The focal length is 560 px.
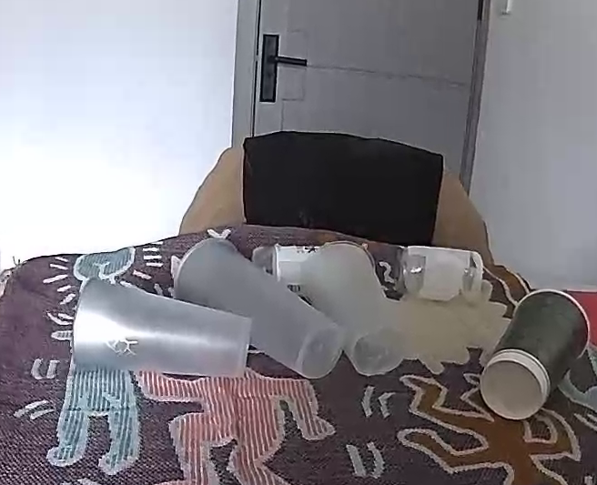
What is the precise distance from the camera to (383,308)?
0.569 m

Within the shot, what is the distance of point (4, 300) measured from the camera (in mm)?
580

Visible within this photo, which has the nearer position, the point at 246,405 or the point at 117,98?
the point at 246,405

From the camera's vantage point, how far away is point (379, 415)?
1.524ft

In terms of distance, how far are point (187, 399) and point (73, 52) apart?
170.5 centimetres

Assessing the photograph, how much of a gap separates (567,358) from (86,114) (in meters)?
1.803

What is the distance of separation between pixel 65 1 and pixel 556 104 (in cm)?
164.2

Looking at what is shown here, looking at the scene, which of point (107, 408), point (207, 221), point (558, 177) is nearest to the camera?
point (107, 408)

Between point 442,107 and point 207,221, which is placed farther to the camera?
point 442,107

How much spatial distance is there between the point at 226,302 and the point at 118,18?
1591mm

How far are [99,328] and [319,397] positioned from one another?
205 mm

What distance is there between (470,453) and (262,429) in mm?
172

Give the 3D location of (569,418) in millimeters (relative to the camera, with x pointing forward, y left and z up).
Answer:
(469, -260, -158)

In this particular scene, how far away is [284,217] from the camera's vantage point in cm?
87.3

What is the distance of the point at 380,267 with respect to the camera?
770mm

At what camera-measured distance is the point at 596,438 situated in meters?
0.440

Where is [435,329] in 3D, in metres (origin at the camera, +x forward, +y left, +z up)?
(0.633, -0.160, -0.099)

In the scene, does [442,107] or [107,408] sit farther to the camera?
[442,107]

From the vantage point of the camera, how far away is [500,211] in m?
1.906

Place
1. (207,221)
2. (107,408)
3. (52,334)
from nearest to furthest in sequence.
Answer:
(107,408)
(52,334)
(207,221)

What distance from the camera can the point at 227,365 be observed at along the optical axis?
49.5cm

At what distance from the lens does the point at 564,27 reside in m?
1.481

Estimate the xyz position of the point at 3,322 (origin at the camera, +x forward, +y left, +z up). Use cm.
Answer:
(54.0, 31.9, -7.6)
